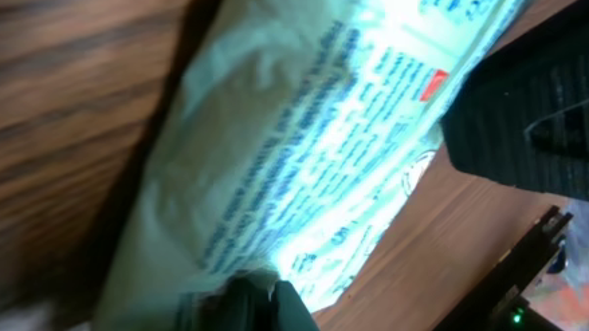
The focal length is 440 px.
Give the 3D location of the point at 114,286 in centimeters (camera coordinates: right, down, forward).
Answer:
(-3.3, 2.2, 7.8)

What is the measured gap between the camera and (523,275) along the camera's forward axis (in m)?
0.418

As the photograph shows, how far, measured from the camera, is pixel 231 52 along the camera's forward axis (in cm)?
6.7

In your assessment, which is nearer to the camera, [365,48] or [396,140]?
[365,48]

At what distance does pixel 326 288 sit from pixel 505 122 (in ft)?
0.184

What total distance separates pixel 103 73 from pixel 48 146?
0.044 ft

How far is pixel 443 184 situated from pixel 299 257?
11.5cm

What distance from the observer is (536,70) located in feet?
0.258

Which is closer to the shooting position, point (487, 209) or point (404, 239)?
point (404, 239)

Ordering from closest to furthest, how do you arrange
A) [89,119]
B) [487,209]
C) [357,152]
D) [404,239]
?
[89,119] → [357,152] → [404,239] → [487,209]

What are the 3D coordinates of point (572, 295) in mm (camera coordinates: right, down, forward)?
(606, 284, 1017)

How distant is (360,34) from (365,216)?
0.049 meters

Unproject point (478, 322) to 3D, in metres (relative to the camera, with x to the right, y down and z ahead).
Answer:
(0.153, 0.131, 0.384)

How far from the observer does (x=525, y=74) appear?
0.264ft

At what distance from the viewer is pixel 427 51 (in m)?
0.077

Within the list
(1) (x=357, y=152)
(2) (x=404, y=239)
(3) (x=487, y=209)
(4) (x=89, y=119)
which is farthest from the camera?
(3) (x=487, y=209)

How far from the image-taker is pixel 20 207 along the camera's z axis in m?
0.062

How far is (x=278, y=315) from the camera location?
76 millimetres

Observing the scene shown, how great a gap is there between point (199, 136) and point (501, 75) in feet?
0.187

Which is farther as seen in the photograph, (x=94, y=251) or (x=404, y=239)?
(x=404, y=239)

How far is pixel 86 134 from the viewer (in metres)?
0.063

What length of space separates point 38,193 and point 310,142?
0.044 meters

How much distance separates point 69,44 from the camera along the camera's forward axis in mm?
54
